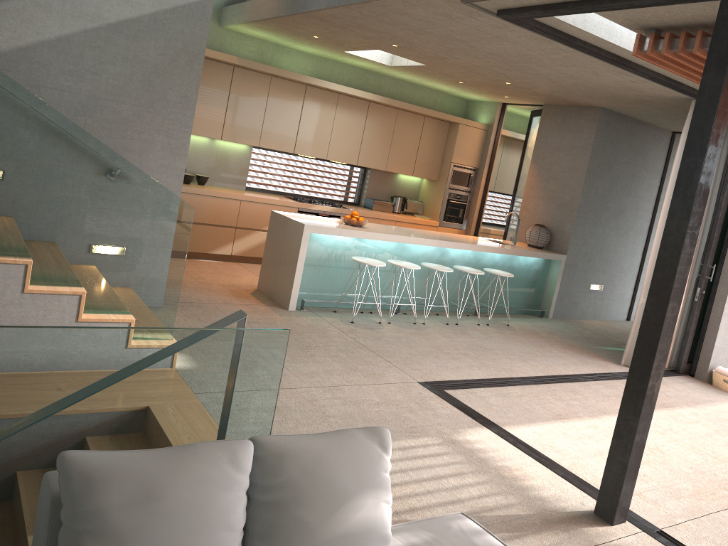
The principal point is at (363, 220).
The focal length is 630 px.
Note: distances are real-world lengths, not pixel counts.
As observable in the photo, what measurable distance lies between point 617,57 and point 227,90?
183 inches

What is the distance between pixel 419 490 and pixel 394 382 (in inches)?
62.4

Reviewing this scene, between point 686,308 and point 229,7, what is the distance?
651cm

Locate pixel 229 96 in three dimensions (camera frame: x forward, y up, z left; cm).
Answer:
(796, 157, 170)

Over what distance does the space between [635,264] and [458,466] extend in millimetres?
6884

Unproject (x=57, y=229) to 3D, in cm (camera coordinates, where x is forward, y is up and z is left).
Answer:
(384, -6, 187)

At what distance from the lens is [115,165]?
395 centimetres

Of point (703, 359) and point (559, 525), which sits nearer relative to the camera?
point (559, 525)

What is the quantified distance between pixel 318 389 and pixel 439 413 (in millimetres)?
875

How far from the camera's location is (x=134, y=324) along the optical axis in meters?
4.12

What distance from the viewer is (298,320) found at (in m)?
6.08

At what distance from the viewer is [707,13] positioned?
3.88 m

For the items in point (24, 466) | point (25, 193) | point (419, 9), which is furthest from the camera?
point (419, 9)

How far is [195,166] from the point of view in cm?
829

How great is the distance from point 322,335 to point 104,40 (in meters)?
3.10

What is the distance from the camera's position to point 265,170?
9010 millimetres

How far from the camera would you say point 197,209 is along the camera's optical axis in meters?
7.78

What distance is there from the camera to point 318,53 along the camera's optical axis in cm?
870

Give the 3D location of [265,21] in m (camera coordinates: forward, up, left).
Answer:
(7.10, 2.24, 1.11)

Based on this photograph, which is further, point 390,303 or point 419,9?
point 390,303

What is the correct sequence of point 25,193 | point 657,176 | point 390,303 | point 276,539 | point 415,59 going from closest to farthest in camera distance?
point 276,539 < point 25,193 < point 390,303 < point 415,59 < point 657,176

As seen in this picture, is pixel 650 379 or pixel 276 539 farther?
pixel 650 379

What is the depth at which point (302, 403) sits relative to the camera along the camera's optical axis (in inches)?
164
